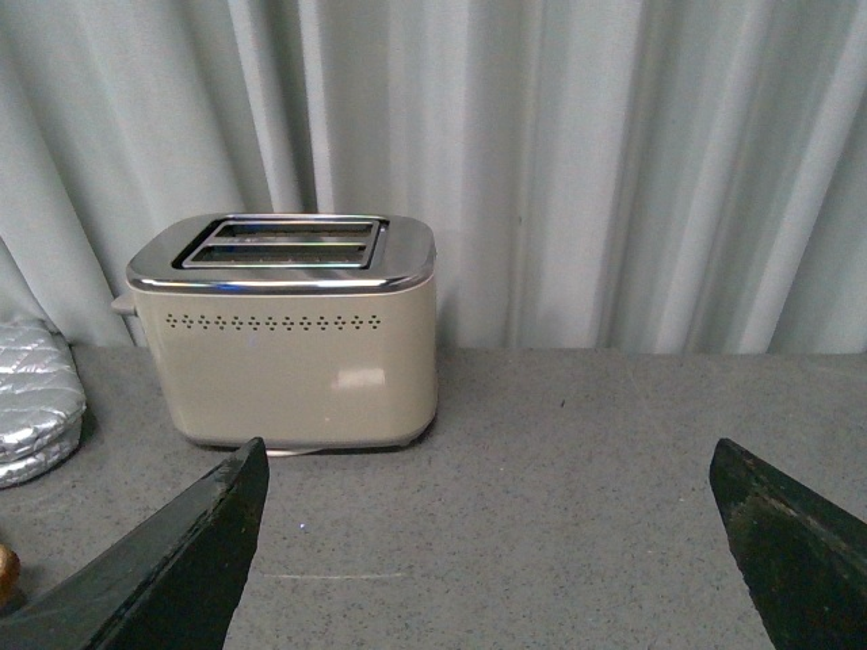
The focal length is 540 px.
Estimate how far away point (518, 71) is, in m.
0.527
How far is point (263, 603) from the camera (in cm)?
37.1
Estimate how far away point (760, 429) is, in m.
0.527
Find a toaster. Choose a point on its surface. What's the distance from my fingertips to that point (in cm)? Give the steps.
Where the fingertips would meet: at (476, 452), depth ≈ 10.0 cm
Toaster: at (287, 329), depth ≈ 41.9 cm
Ahead = object depth - fingertip depth = 41.9 - 10.0 = 31.9 cm
Right of the fingertips ≈ -12.1 cm
Down from the fingertips ≈ -2.4 cm
Total distance = sqrt(ahead^2 + right^2 + down^2) = sqrt(31.9^2 + (-12.1)^2 + (-2.4)^2) = 34.2 cm
